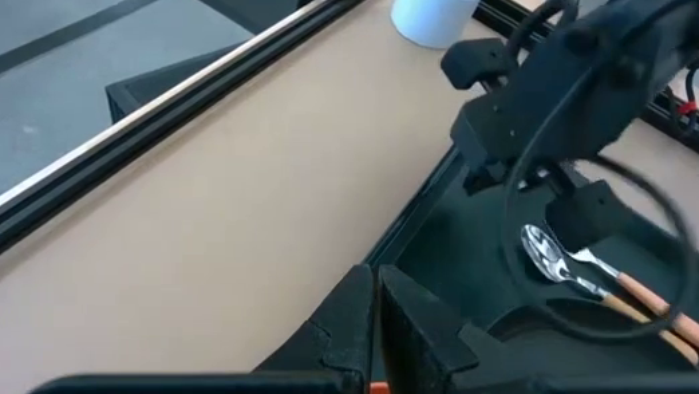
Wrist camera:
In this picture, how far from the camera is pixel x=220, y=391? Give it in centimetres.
3.4 cm
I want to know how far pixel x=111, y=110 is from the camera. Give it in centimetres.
84.4 cm
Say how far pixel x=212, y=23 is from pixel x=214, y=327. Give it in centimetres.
175.0 cm
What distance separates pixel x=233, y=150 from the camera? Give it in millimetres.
402 mm
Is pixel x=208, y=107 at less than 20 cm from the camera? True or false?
False
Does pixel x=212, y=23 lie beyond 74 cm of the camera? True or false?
True
